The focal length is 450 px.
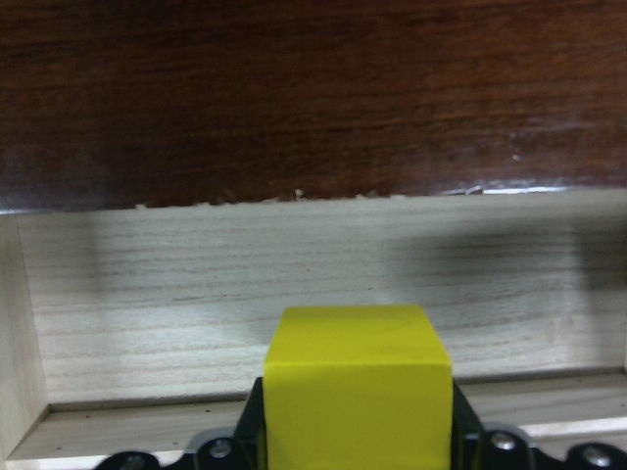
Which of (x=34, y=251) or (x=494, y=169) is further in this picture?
(x=34, y=251)

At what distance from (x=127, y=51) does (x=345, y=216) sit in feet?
0.410

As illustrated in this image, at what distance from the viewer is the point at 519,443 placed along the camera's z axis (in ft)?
0.355

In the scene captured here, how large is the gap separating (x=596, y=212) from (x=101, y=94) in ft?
0.744

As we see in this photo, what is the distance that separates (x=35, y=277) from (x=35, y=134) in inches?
4.76

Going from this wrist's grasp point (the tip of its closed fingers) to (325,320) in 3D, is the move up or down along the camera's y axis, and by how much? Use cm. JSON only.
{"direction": "up", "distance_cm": 2.9}

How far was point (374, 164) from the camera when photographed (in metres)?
0.133

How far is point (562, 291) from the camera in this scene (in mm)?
234

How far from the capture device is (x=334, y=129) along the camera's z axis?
0.430ft

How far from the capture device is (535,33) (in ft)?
0.424

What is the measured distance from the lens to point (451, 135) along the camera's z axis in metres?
0.132

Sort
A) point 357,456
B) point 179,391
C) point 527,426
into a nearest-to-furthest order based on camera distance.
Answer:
point 357,456, point 527,426, point 179,391

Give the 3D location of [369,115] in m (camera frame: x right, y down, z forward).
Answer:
(0.015, -0.035, 0.131)

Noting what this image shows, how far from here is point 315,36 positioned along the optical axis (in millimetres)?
128

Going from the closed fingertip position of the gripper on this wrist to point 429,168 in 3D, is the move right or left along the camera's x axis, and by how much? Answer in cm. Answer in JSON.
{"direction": "right", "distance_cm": 2.1}

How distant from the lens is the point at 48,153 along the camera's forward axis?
0.425 ft

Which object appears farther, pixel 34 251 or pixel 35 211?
pixel 34 251

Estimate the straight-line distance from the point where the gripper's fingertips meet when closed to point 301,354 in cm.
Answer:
4.5

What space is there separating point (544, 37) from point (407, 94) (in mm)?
42

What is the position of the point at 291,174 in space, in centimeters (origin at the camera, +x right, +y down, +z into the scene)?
(-0.7, -1.8, 13.2)

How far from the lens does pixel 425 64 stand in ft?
0.424

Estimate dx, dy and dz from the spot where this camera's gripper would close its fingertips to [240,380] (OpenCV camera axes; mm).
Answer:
(-51, 17, 74)

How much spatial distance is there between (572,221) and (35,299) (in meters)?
0.271

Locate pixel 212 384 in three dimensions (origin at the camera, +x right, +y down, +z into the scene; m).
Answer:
(-0.054, 0.076, 0.234)

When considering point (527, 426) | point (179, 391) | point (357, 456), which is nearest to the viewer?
point (357, 456)
